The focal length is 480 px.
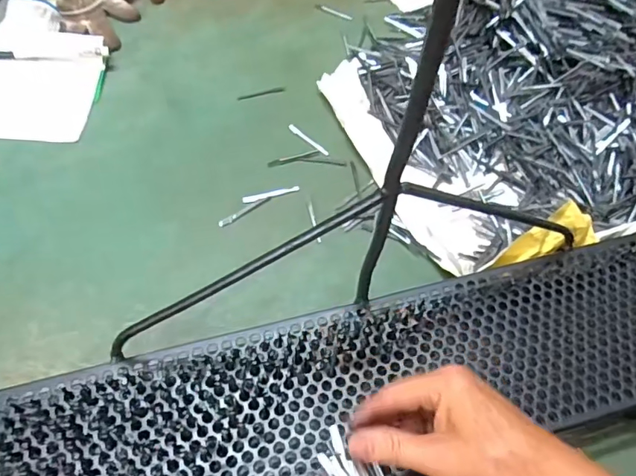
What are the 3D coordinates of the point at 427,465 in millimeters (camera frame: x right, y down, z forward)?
(66, 137, 290)

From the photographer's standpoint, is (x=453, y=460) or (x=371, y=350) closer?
(x=453, y=460)

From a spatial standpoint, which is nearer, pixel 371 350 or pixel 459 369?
pixel 459 369

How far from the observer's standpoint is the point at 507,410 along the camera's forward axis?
292mm

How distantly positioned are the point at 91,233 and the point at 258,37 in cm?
39.1

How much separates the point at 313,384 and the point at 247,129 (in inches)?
14.73

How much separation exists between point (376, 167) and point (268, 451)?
357 millimetres

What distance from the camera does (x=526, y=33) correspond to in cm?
68.1

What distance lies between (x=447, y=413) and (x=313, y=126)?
427 mm

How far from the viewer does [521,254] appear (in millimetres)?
478

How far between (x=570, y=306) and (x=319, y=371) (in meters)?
0.238

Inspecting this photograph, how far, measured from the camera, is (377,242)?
0.345 m

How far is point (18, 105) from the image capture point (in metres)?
0.624

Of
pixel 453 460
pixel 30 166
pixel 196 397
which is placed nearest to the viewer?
pixel 453 460

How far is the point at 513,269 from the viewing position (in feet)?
1.476

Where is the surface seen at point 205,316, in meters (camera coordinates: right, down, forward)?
(-0.113, 0.079, 0.485)

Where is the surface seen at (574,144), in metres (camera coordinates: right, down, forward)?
(0.318, -0.116, 0.598)

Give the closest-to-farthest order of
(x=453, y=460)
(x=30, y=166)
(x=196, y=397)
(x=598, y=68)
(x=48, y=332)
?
(x=453, y=460) < (x=196, y=397) < (x=48, y=332) < (x=30, y=166) < (x=598, y=68)

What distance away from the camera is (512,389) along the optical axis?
0.389 m

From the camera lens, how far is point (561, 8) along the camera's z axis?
0.676 meters

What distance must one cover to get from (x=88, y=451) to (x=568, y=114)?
2.118ft

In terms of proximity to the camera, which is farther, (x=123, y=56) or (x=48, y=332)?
(x=123, y=56)

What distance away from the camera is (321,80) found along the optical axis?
26.01 inches
